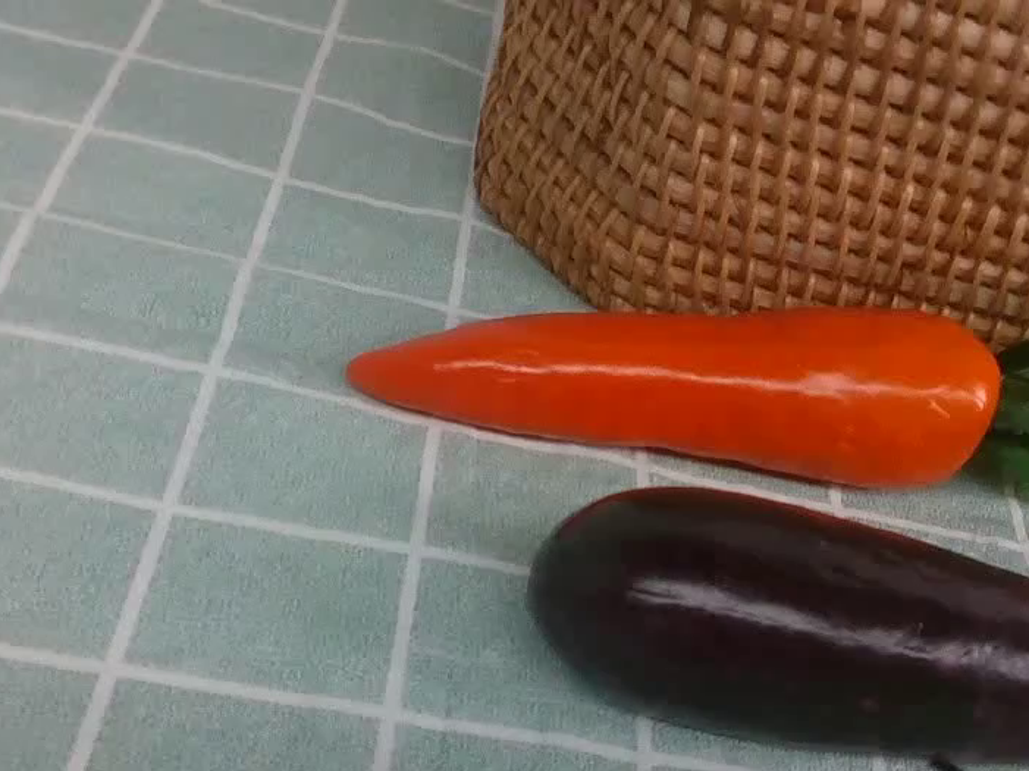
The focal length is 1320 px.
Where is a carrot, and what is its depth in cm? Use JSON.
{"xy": [692, 389], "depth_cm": 27.8}
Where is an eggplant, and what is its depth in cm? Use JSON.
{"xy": [882, 632], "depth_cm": 22.7}
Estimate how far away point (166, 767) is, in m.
0.214
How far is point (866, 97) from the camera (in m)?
0.287
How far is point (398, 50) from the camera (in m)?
0.387
